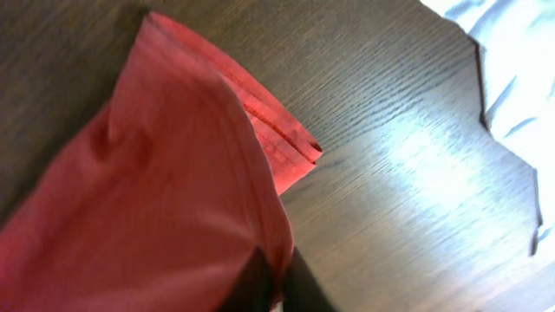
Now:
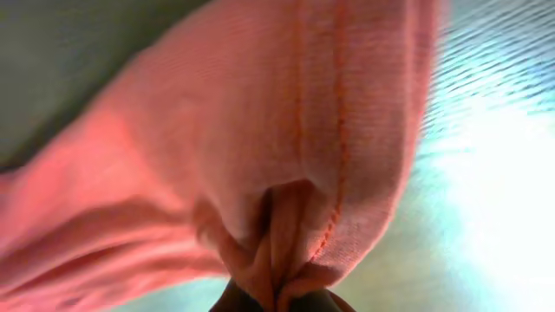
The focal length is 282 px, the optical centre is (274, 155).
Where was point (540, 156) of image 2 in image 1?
[380, 157]
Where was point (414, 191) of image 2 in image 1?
[314, 199]
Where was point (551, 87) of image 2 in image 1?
[365, 117]
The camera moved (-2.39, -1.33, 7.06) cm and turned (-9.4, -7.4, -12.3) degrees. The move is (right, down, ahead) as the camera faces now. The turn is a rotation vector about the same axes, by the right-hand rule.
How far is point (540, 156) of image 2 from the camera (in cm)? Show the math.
In image 1: (380, 157)
Lens distortion: small
Corrected for the turn = (380, 157) rotated by (9.4, 7.4, 12.3) degrees = (427, 138)
Disparity in x = 427 - 540 = -113 px
Pixels from centre = 427 - 274 = 153 px
Depth = (focal length * move right - pixels from centre * move ahead) / disparity = (282 * (-2.39) - 153 * 7.06) / (-113) = (-673.98 - 1080.18) / (-113) = -1754.16 / (-113) = 15.5 cm
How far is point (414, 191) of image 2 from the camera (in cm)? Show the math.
In image 1: (314, 199)
Lens distortion: small
Corrected for the turn = (314, 199) rotated by (9.4, 7.4, 12.3) degrees = (345, 165)
Disparity in x = 345 - 414 = -69 px
Pixels from centre = 345 - 274 = 71 px
Depth = (focal length * move right - pixels from centre * move ahead) / disparity = (282 * (-2.39) - 71 * 7.06) / (-69) = (-673.98 - 501.26) / (-69) = -1175.24 / (-69) = 17.0 cm
